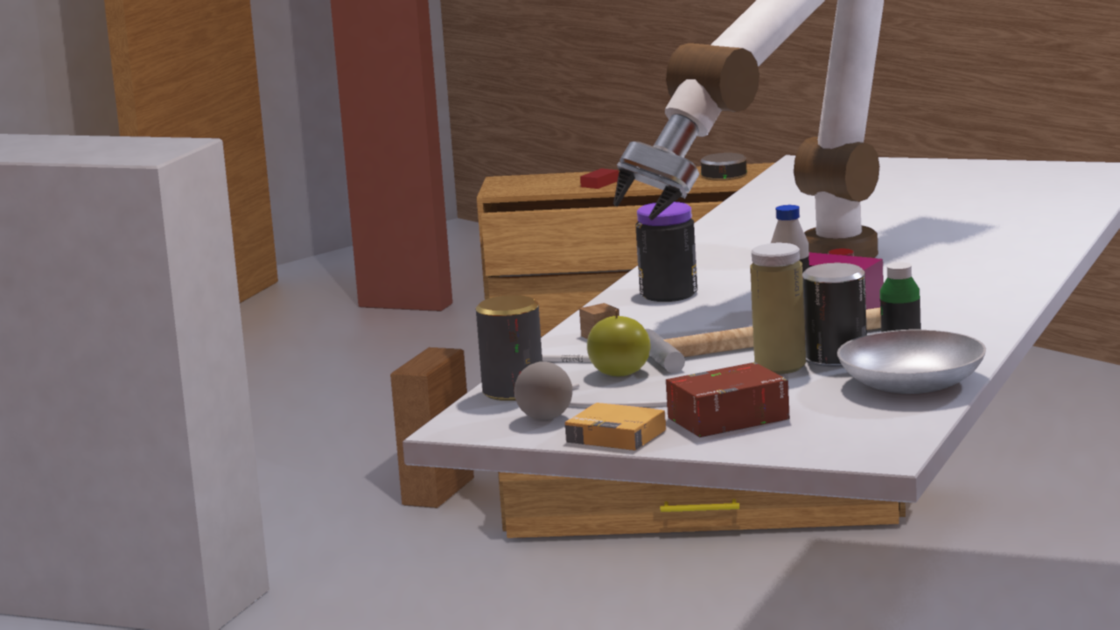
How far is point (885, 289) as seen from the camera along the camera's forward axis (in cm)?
307.2

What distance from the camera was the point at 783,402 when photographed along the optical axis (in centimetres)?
284.9

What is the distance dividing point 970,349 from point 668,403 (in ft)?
1.216

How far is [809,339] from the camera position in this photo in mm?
3039

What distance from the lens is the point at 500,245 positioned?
463.4 centimetres

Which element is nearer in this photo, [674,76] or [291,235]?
[674,76]

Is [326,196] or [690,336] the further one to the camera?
[326,196]

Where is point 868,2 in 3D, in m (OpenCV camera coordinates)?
(0.415, -0.421, 3.437)

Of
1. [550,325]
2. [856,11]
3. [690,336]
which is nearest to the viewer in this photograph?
[690,336]

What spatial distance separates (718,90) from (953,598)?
5.041 feet

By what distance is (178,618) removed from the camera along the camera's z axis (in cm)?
448.2

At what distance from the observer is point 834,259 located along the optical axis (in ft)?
10.587

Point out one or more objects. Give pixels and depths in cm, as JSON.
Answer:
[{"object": "ball", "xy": [543, 390], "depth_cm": 287.5}, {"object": "jar", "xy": [778, 307], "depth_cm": 299.2}]

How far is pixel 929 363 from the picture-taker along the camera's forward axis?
2994 millimetres

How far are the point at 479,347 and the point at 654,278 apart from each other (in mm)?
420

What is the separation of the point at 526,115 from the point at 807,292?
13.177ft

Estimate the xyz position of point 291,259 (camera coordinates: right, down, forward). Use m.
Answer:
(-0.733, -0.152, 6.978)

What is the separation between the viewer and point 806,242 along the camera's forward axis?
317.1 cm
